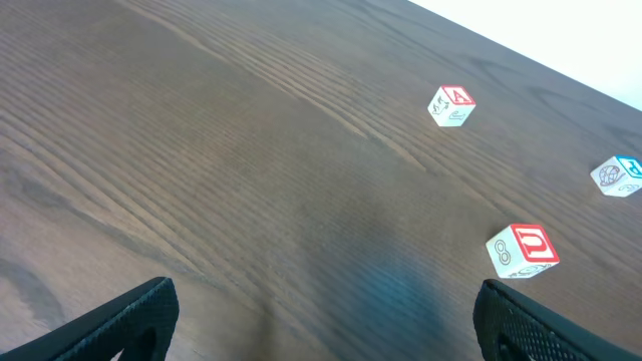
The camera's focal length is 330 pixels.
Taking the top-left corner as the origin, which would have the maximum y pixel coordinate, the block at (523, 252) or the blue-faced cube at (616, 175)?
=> the block
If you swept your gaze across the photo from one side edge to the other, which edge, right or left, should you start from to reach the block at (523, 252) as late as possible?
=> left
